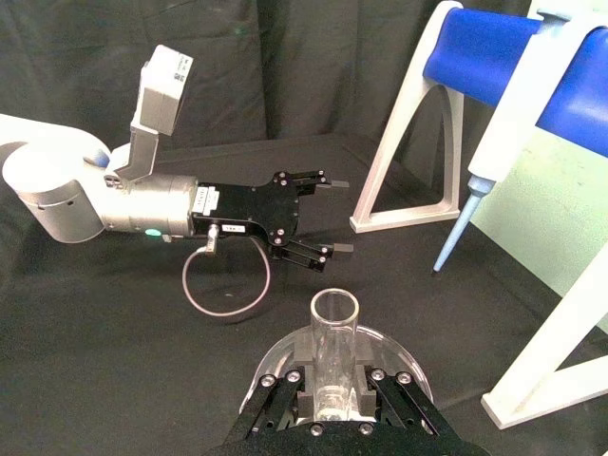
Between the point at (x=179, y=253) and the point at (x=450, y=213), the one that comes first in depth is the point at (x=179, y=253).
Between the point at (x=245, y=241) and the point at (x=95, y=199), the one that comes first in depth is the point at (x=95, y=199).
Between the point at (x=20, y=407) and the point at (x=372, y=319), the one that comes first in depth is the point at (x=20, y=407).
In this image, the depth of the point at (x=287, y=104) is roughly 746 millimetres.
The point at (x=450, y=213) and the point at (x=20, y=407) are 531 millimetres apart.
